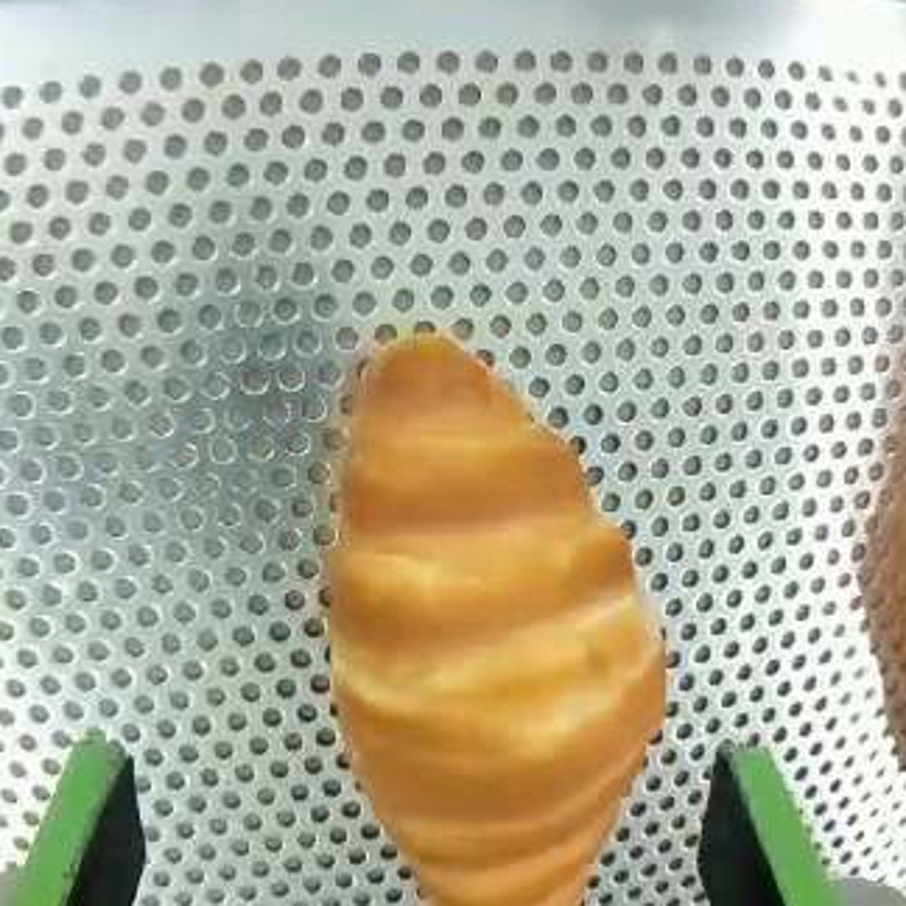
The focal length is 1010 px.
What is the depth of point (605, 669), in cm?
18.6
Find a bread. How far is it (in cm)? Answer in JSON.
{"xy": [496, 641], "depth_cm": 18.1}
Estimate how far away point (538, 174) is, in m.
0.20
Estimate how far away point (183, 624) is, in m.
0.21
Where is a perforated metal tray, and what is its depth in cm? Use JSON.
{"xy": [74, 222], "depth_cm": 18.9}
